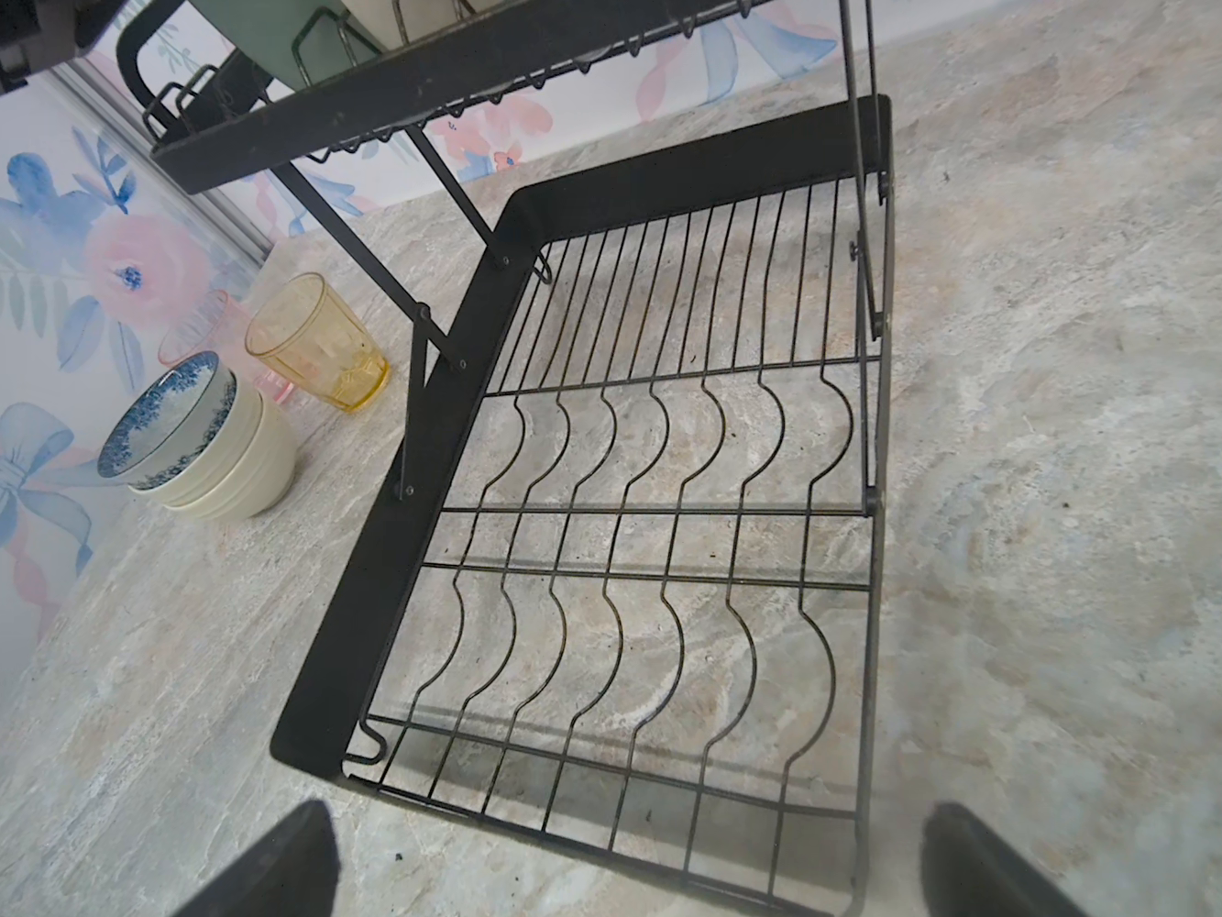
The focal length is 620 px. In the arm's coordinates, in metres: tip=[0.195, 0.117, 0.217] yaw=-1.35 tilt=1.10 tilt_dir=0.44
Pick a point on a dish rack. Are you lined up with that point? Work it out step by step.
Dish rack: at (588, 673)
Spot straight below the gripper: (823, 890)
Gap right in the image ≈ -0.109 m
Gap up in the image ≈ 0.097 m
Image right, in the arm's axes = (cos(yaw), sin(yaw)) = (cos(-1.35), sin(-1.35)) = (0.219, -0.976)
Image up, in the arm's axes = (-sin(yaw), cos(yaw)) = (0.976, 0.219)
Move = gap right · image right + gap up · image up = -0.109 · (0.219, -0.976) + 0.097 · (0.976, 0.219) = (0.071, 0.128) m
New position = tip + move = (0.195, 0.117) + (0.071, 0.128) = (0.266, 0.245) m
Length of the move = √(0.071² + 0.128²) = 0.146 m
Lined up (within 0.02 m)? 0.146 ≥ 0.02, so no
